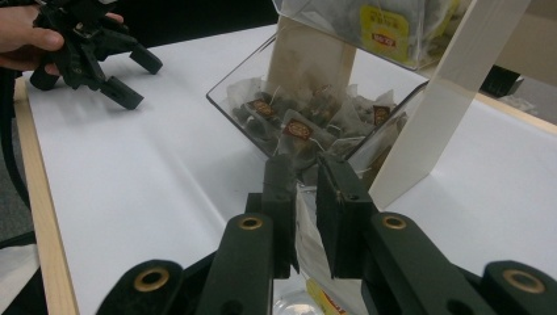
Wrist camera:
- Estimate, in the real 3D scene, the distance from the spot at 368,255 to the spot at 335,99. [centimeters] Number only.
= 19.8
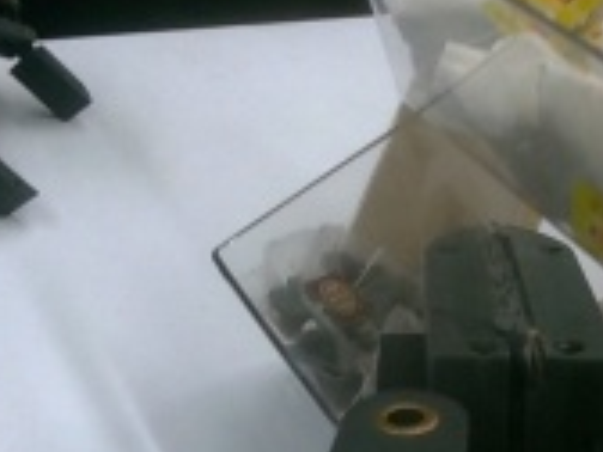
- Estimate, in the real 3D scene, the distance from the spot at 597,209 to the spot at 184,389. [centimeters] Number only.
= 19.3
